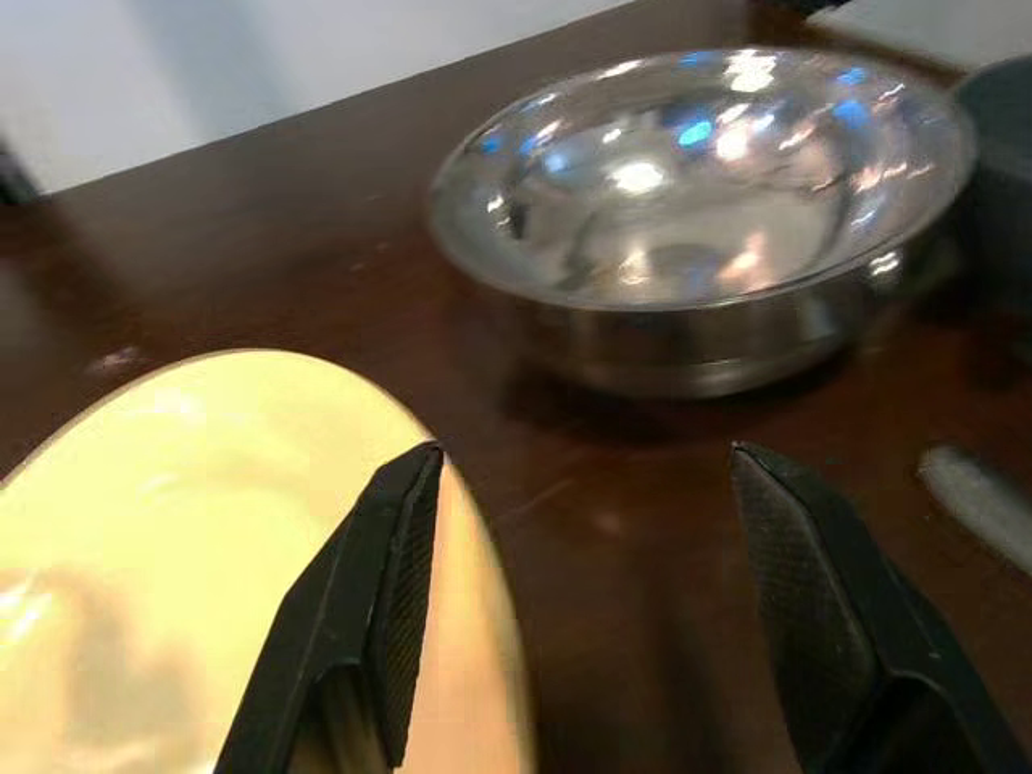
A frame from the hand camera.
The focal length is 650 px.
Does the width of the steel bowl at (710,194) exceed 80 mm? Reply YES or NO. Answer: YES
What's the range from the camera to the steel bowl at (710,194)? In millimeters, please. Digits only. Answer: 231
